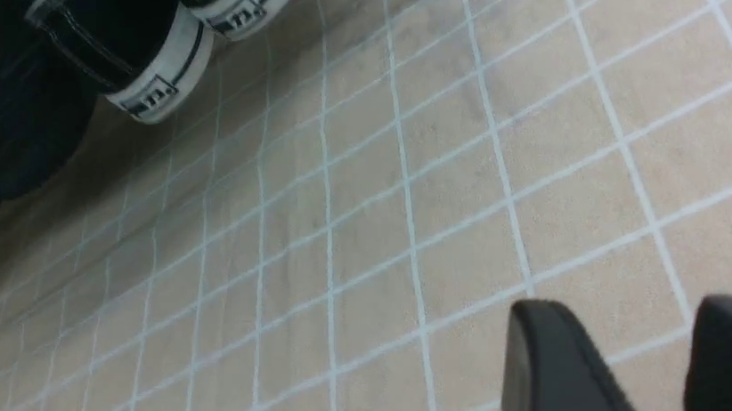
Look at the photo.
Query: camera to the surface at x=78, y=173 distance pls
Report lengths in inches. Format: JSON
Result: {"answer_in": 26.5}
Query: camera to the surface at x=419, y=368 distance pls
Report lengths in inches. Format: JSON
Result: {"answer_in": 12.6}
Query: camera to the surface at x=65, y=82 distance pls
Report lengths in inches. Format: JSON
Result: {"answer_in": 19.1}
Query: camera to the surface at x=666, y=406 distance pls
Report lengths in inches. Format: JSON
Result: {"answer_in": 9.9}
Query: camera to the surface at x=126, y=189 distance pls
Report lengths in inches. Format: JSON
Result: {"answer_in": 23.1}
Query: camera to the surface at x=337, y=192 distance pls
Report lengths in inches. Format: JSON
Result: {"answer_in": 16.1}
